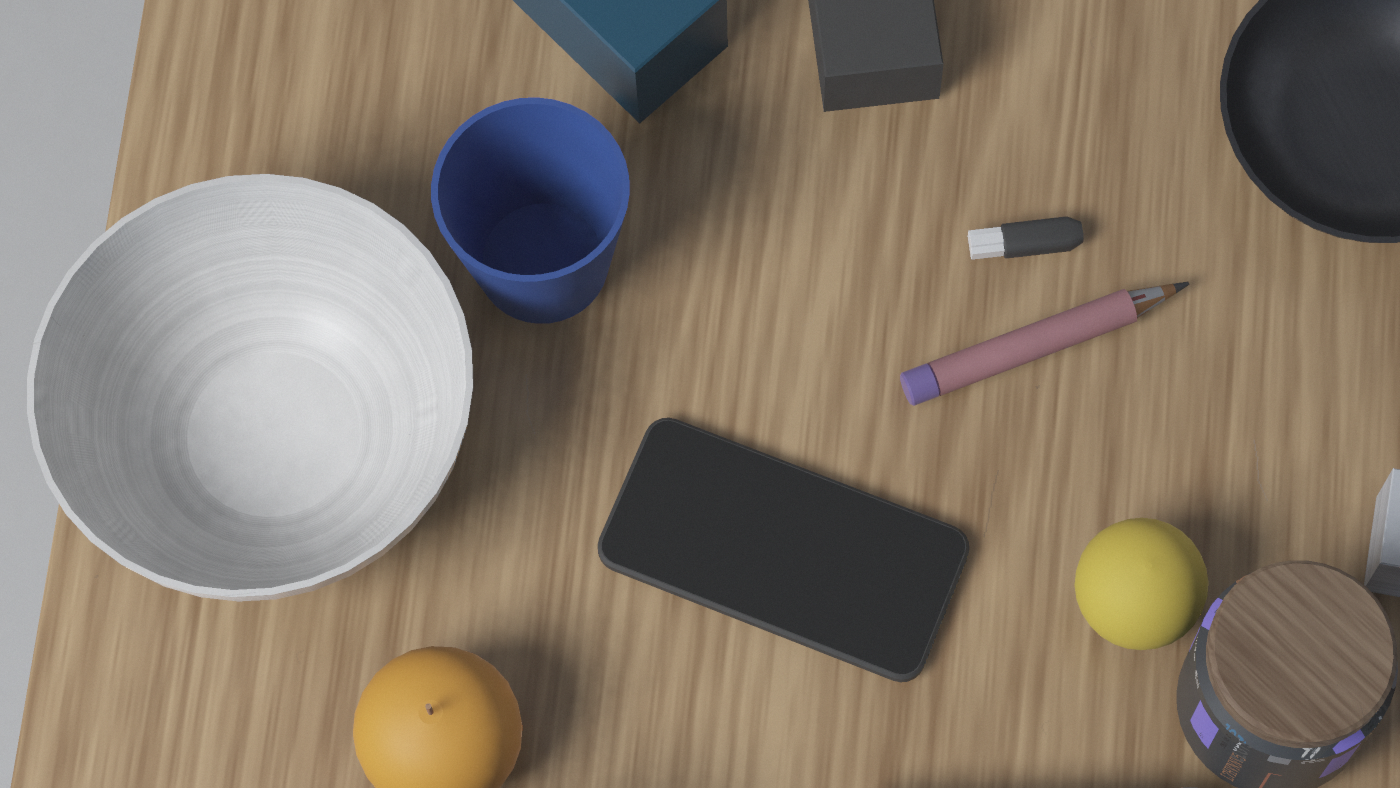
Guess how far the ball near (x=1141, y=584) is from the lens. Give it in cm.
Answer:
around 142 centimeters
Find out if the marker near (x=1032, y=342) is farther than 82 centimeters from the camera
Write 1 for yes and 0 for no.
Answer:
1
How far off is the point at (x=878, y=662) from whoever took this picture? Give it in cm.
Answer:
around 146 centimeters
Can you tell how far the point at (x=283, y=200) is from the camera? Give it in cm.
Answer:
around 148 centimeters
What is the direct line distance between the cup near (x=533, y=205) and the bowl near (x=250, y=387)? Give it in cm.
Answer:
around 15 centimeters
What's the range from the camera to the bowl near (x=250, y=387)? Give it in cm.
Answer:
around 151 centimeters
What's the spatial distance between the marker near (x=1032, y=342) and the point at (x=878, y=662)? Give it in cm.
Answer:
around 16 centimeters
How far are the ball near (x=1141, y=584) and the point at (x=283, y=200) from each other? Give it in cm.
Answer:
around 41 centimeters
